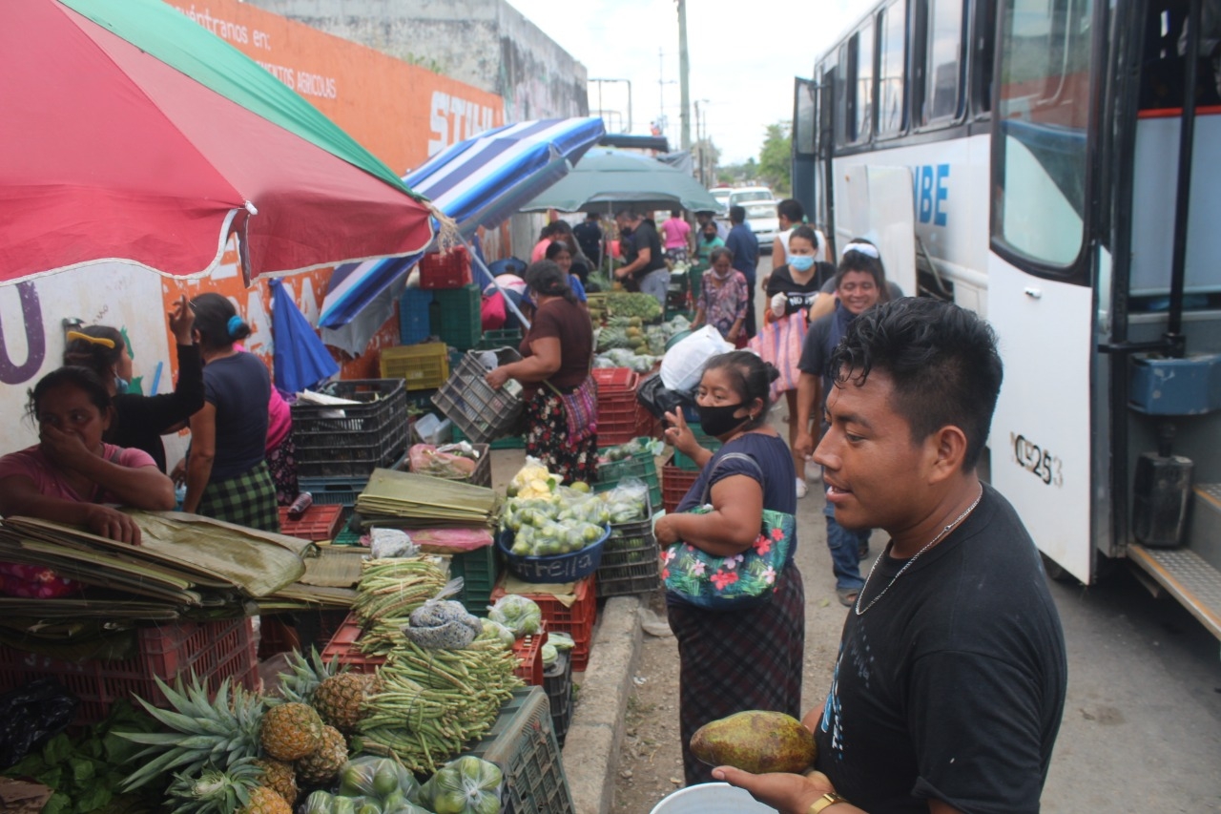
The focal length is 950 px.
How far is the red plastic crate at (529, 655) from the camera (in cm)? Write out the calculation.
Opposite edges: (530, 635), (526, 685)
Physical span ≈ 20.2 cm
Span in the image = sqrt((530 - 526)^2 + (685 - 635)^2) = 50 px
Depth = focal length * physical span / span in the image = 950 * 20.2 / 50 = 383.8 cm
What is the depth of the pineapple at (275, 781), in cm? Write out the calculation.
Opposite edges: (258, 760), (298, 791)
Physical span ≈ 14.1 cm
Span in the image = sqrt((298 - 258)^2 + (791 - 760)^2) = 51 px
Depth = focal length * physical span / span in the image = 950 * 14.1 / 51 = 262.6 cm
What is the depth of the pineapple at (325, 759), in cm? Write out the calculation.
Opposite edges: (342, 734), (306, 785)
Physical span ≈ 18.1 cm
Span in the image = sqrt((342 - 306)^2 + (785 - 734)^2) = 62 px
Depth = focal length * physical span / span in the image = 950 * 18.1 / 62 = 277.3 cm
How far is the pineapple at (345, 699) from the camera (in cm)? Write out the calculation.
Opposite edges: (315, 691), (374, 691)
Physical span ≈ 18.5 cm
Span in the image = 374 - 315 = 59 px
Depth = focal length * physical span / span in the image = 950 * 18.5 / 59 = 297.9 cm
